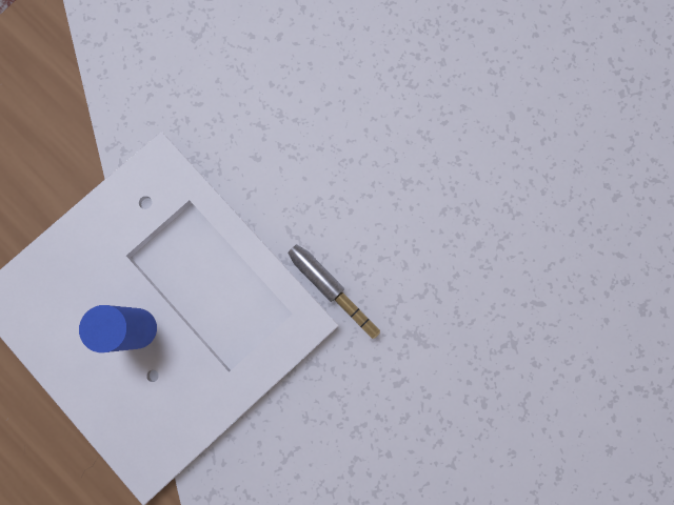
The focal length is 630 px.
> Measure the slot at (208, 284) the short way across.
Around 45mm.
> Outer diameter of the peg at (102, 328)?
Around 22mm.
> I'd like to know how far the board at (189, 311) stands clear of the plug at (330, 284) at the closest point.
Around 4mm.
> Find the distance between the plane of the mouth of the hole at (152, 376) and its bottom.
Around 5mm.
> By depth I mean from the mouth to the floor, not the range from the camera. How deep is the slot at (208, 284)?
Around 8mm.
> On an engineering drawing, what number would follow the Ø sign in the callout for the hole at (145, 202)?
Around 7mm.
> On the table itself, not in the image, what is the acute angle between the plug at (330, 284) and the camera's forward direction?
Around 45 deg.
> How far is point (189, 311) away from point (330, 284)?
Around 78mm.
